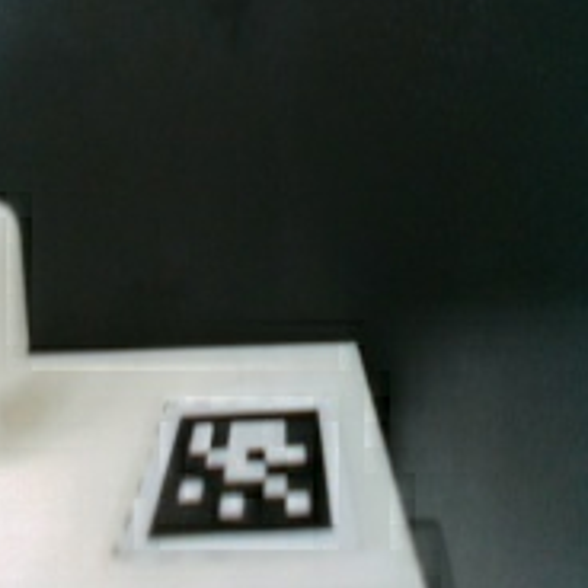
[request] i need the depth for pixel <573, 145>
[reply] 9.0cm
[request] Between pixel <519, 471> and pixel <244, 126>, what's the distance?
[reply] 6.4cm
[request] Guess how far pixel <209, 212> is from the lens.
[reply] 9.2cm
[request] How far is it from pixel <241, 241> over to pixel <394, 385>?
[reply] 3.3cm
[request] Need depth of pixel <394, 385> from the camera.
[reply] 9.6cm
[request] In this picture, how far from the camera is pixel <282, 218>?
[reply] 9.2cm
[request] What is the distance between the camera and pixel <519, 471>?
[reply] 9.8cm
[request] Find the real distance, not the image one, between pixel <573, 145> and pixel <282, 218>.
[reply] 5.2cm
